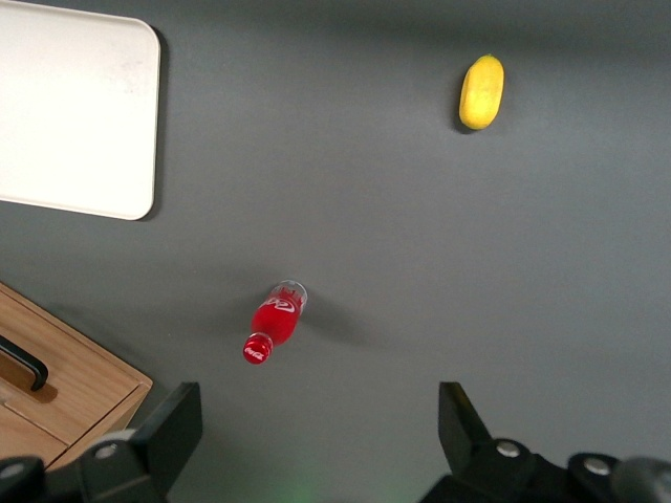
> Quick one: depth of the lemon near (481, 91) (metres)?
0.496 m.
> In this image, which is closer: the red bottle near (275, 320) or the white tray near (73, 115)?
The red bottle.
> Depth reading at pixel (452, 63) (metres)?
0.534 m.
> So how far away from us is pixel (302, 407) in this picture (metres)?
0.648 m.
> Where along the depth axis is the cabinet near (73, 393), counting from the camera (metres)?
0.541 m.
